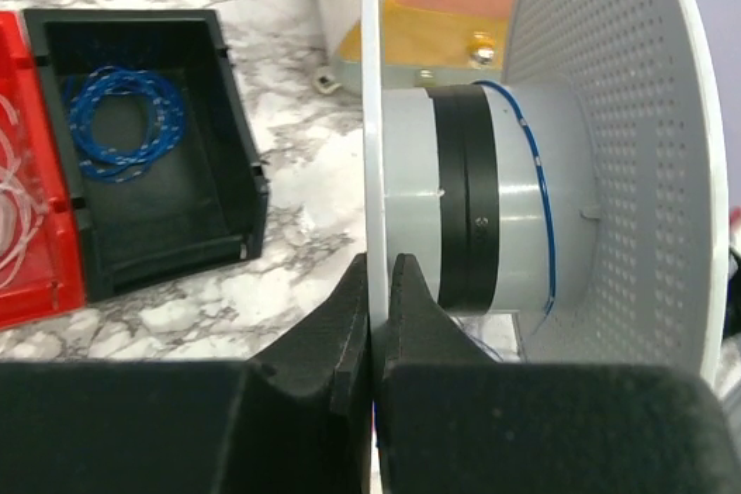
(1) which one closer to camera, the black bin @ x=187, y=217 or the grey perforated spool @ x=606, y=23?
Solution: The grey perforated spool.
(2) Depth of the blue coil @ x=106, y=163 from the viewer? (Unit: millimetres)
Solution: 399 millimetres.
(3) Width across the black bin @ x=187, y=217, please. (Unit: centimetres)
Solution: 11.7 centimetres.
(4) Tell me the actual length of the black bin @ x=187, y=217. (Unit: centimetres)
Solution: 18.1 centimetres.
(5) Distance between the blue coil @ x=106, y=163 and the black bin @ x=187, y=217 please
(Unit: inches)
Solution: 2.7 inches.
